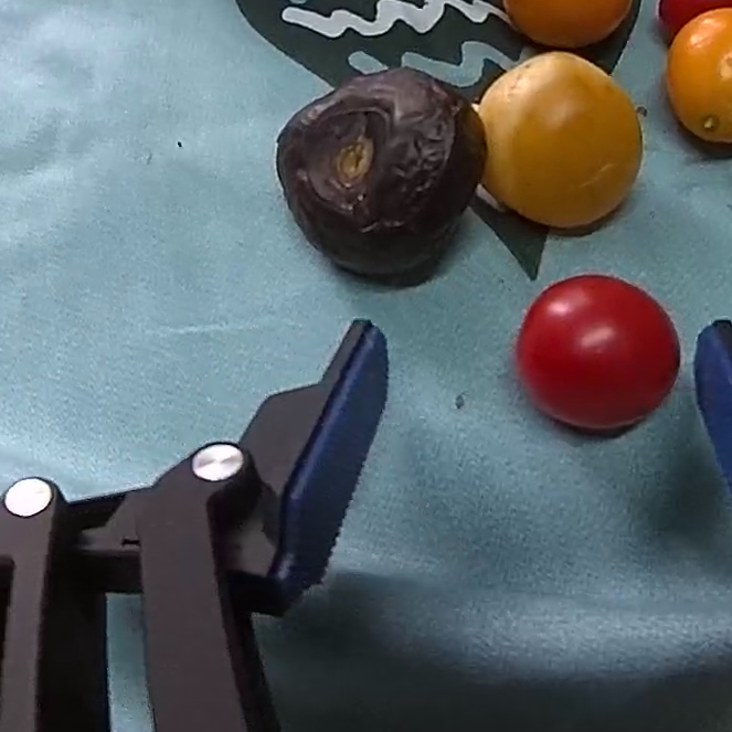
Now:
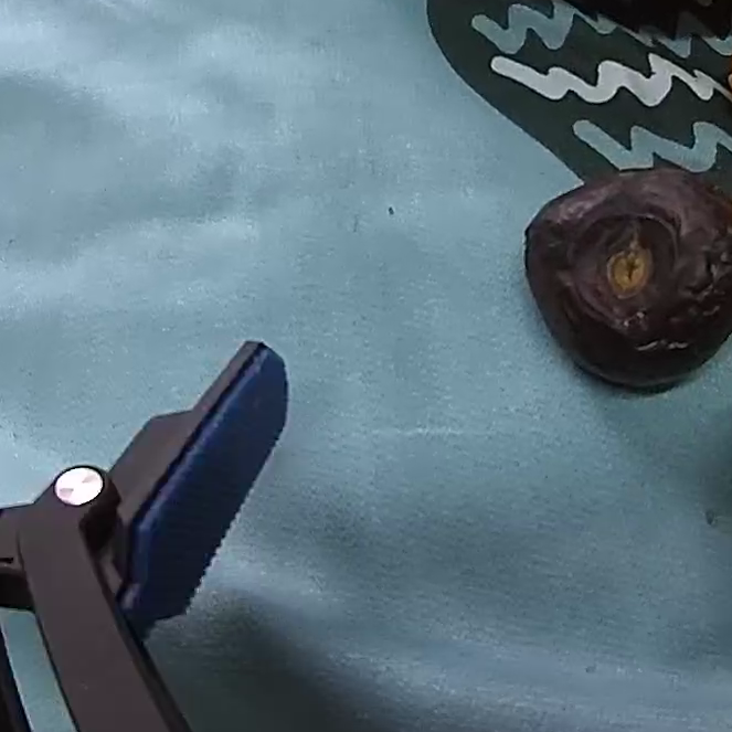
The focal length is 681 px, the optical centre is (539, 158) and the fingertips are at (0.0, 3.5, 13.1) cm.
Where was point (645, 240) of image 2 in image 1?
[369, 132]
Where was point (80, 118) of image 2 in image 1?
out of view
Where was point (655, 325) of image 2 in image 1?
[373, 206]
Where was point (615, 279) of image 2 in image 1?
[344, 170]
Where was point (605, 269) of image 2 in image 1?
[335, 162]
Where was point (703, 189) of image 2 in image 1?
[432, 85]
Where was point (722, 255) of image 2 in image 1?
[430, 133]
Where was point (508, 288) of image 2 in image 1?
[274, 199]
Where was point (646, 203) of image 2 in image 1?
[370, 99]
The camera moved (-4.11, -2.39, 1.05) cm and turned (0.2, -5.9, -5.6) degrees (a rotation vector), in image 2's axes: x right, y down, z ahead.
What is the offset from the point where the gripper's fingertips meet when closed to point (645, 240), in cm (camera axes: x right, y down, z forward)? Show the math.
Match in image 1: (369, 132)
Lens distortion: small
Corrected for the turn = (369, 132) rotated by (-0.2, 5.9, 5.6) degrees = (445, 122)
Shift in x = 445 - 645 = -200 px
Pixels from centre = 445 - 539 = -94 px
Depth = (focal length * move right - pixels from centre * move ahead) / shift = (681 * (-4.11) - (-94) * 1.05) / (-200) = (-2798.91 - (-98.7)) / (-200) = -2700.21 / (-200) = 13.5 cm
Right of the camera = (x - centre x) * depth / focal length = (645 - 539) * 13.5 / 681 = 2.1 cm
Down from the camera = (y - centre y) * depth / focal length = (240 - 158) * 13.5 / 681 = 1.6 cm
From the fingertips = (right, down, depth) - fingertips = (2.1, 1.6, 13.5) - (0.0, 3.5, 13.1) = (2.1, -1.9, 0.4) cm
Would the fingertips close on that exact spot? maybe
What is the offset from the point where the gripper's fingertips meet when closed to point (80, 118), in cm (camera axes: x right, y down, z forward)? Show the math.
Match in image 1: out of view, so can't triangulate
Depth ~ 16.5 cm
Right of the camera ~ -13.4 cm
Down from the camera ~ -1.2 cm
From the fingertips = (right, down, depth) - fingertips = (-13.4, -1.2, 16.5) - (0.0, 3.5, 13.1) = (-13.4, -4.7, 3.4) cm
Would the fingertips close on that exact spot? no
